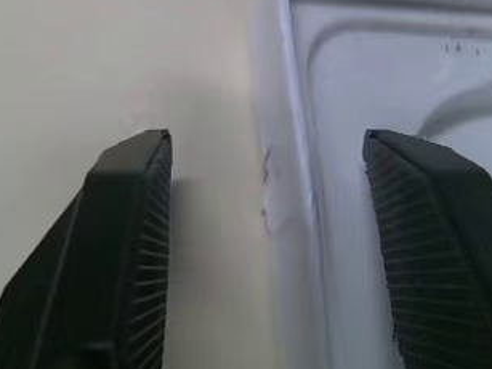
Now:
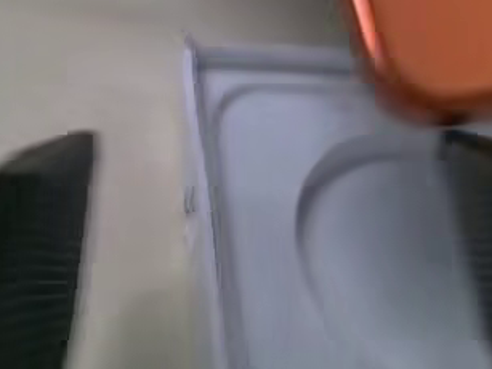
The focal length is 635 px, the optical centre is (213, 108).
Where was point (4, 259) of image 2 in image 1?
on the gripper
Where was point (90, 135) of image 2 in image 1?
on the gripper
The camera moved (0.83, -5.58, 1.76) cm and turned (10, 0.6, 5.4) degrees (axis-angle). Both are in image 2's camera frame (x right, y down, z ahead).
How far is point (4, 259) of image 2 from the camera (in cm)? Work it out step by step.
Same point in image 1: it moves with the camera, so can't triangulate
Depth by eye ≈ 6.6 cm
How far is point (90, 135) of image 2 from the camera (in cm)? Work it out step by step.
Same point in image 1: it moves with the camera, so can't triangulate
Depth by eye ≈ 10.1 cm
